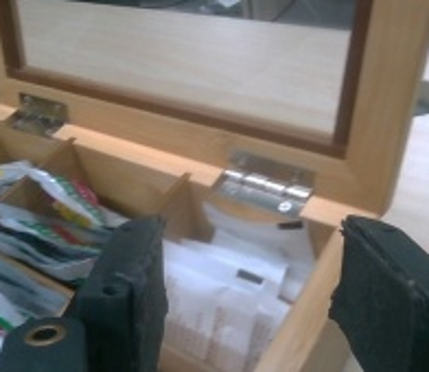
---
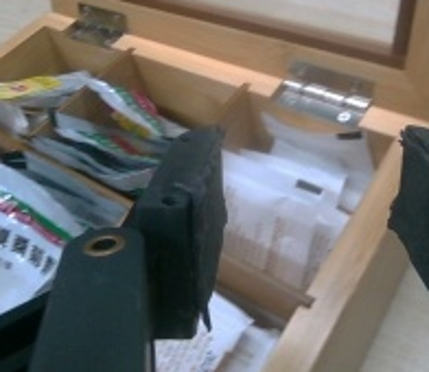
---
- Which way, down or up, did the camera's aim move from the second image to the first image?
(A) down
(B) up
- B
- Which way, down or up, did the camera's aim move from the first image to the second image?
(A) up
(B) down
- B
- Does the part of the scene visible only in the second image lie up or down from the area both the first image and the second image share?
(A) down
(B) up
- A
